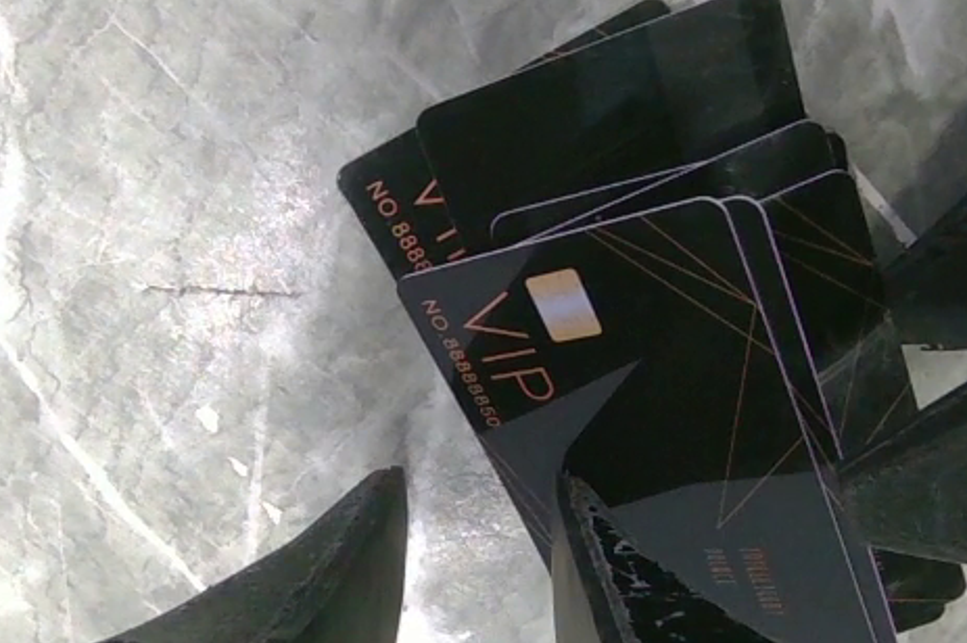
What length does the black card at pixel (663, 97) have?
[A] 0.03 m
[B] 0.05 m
B
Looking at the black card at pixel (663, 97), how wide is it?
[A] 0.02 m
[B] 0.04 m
A
